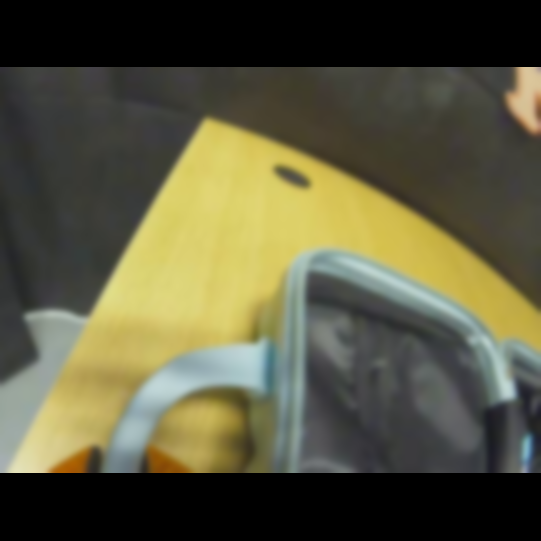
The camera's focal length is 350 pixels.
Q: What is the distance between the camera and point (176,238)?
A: approx. 27.8 cm
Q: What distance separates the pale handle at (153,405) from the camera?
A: approx. 12.1 cm
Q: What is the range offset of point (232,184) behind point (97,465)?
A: approx. 28.7 cm
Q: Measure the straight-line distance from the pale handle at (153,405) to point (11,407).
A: approx. 69.3 cm
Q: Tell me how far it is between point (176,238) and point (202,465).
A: approx. 19.8 cm
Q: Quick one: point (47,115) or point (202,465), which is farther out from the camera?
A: point (47,115)
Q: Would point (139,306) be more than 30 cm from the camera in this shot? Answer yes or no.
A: no
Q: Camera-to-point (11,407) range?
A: approx. 52.8 cm
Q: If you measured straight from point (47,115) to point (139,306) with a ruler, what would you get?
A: approx. 45.8 cm
